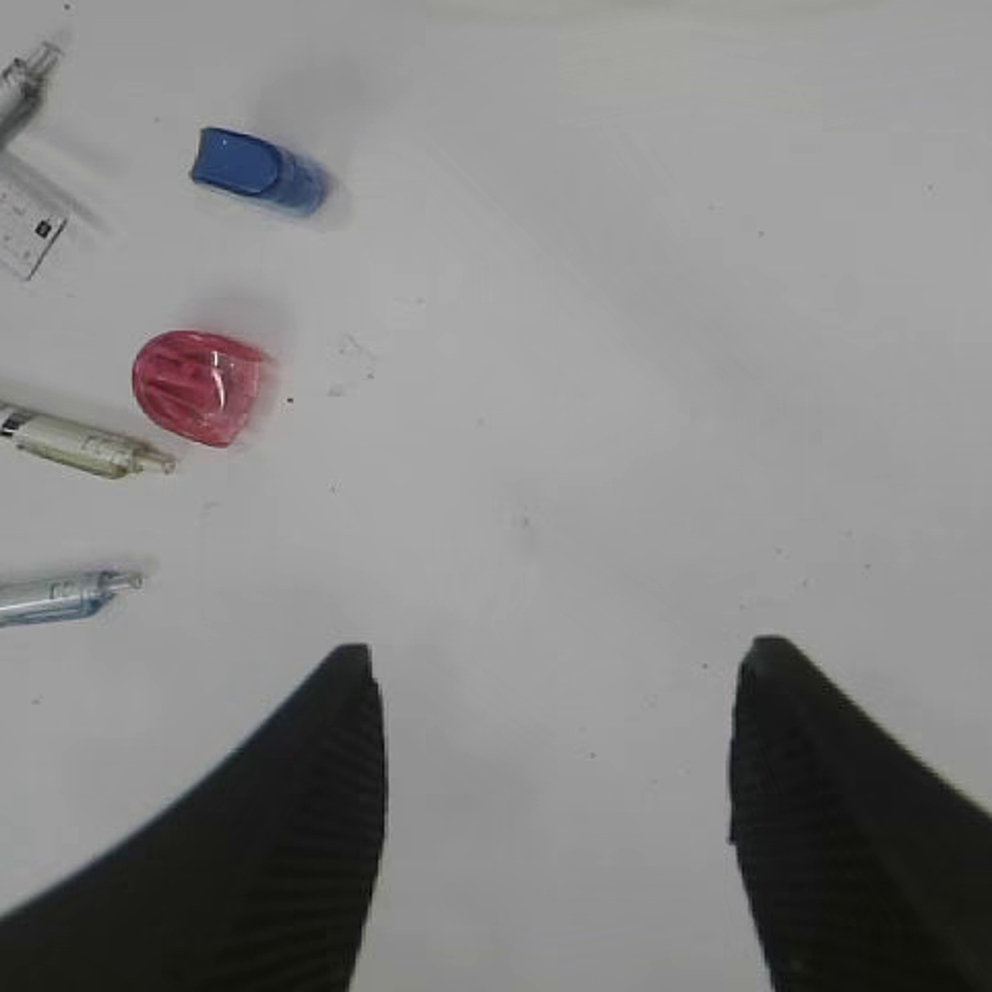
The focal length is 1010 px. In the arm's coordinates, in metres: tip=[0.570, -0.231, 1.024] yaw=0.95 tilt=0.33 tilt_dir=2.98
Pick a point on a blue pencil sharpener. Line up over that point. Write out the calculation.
Blue pencil sharpener: pixel (249, 166)
Where the gripper would land: (640, 446)
Error right in the image: about -0.125 m
Error up in the image: about 0.092 m
Image right, in the arm's axes = (cos(yaw), sin(yaw)) = (cos(0.95), sin(0.95)) = (0.582, 0.813)
Image up, in the arm's axes = (-sin(yaw), cos(yaw)) = (-0.813, 0.582)
Move = error right * image right + error up * image up = -0.125 * (0.582, 0.813) + 0.092 * (-0.813, 0.582) = (-0.148, -0.048) m
Target = tip + move = (0.570, -0.231) + (-0.148, -0.048) = (0.422, -0.279) m
Length of the move = sqrt((-0.148)^2 + (-0.048)^2) = 0.156 m
Lined up already (within 0.02 m)? 0.156 >= 0.02, so no
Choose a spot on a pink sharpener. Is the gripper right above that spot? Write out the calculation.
Pink sharpener: pixel (193, 377)
Where the gripper would land: (640, 446)
Error right in the image: about -0.155 m
Error up in the image: about 0.024 m
Image right, in the arm's axes = (cos(yaw), sin(yaw)) = (cos(0.95), sin(0.95)) = (0.582, 0.813)
Image up, in the arm's axes = (-sin(yaw), cos(yaw)) = (-0.813, 0.582)
Move = error right * image right + error up * image up = -0.155 * (0.582, 0.813) + 0.024 * (-0.813, 0.582) = (-0.110, -0.112) m
Target = tip + move = (0.570, -0.231) + (-0.110, -0.112) = (0.460, -0.343) m
Length of the move = sqrt((-0.110)^2 + (-0.112)^2) = 0.157 m
Lined up (within 0.02 m)? 0.157 >= 0.02, so no
